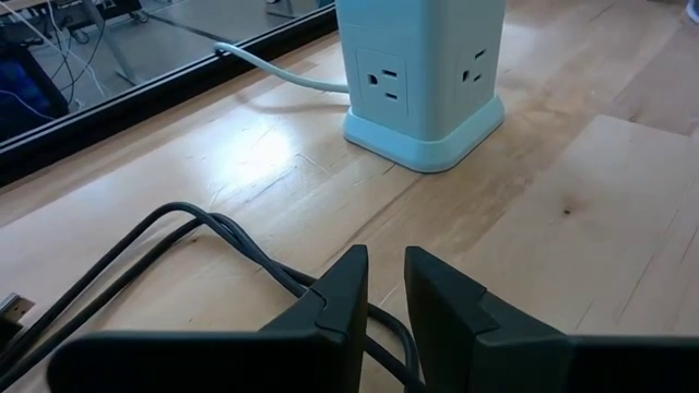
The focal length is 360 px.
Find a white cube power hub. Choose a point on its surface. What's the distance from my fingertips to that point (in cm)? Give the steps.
Where the fingertips would meet: at (384, 260), depth ≈ 11.0 cm
White cube power hub: at (421, 44), depth ≈ 15.7 cm
Forward = object depth - fingertip depth = 15.7 - 11.0 = 4.7 cm
Right of the fingertips ≈ 2.1 cm
Down from the fingertips ≈ -8.8 cm
Distance = √(forward² + right² + down²) = √(4.7² + 2.1² + (-8.8)²) = 10.2 cm
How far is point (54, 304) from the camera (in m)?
0.17
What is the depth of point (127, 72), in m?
2.64
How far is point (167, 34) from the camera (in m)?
3.21
